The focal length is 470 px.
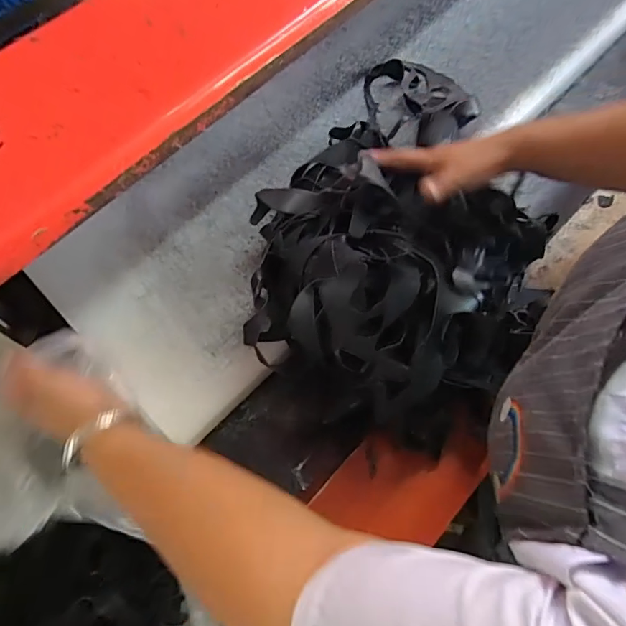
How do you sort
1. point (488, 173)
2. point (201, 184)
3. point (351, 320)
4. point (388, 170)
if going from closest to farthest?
point (351, 320) → point (488, 173) → point (388, 170) → point (201, 184)

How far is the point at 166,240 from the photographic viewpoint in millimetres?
607

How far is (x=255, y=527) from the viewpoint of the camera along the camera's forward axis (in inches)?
12.17

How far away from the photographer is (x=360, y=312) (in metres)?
0.417

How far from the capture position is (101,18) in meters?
0.414

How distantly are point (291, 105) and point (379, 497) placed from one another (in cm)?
57.5

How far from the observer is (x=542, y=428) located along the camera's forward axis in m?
0.251

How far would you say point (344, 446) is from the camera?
0.481m

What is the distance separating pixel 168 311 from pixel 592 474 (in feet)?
1.521

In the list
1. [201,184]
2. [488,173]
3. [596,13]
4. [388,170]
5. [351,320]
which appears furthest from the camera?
[596,13]

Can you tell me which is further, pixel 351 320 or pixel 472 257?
pixel 472 257

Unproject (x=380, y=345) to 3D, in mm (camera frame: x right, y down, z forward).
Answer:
(60, 29, 413)

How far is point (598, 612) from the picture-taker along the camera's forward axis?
160 millimetres

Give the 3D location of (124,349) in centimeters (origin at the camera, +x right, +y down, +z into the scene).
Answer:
(-21.0, 4.1, 51.9)

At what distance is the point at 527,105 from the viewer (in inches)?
27.03

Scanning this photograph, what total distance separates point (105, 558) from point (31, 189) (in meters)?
0.454

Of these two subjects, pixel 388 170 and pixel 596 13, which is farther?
pixel 596 13

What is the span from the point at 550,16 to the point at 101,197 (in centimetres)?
75.5

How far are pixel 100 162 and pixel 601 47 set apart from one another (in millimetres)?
758

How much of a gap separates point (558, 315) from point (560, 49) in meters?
0.599

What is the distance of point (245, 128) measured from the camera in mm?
695

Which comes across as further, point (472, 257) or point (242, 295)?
point (242, 295)

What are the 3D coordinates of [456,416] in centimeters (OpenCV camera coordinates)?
(13.7, 9.8, 44.3)
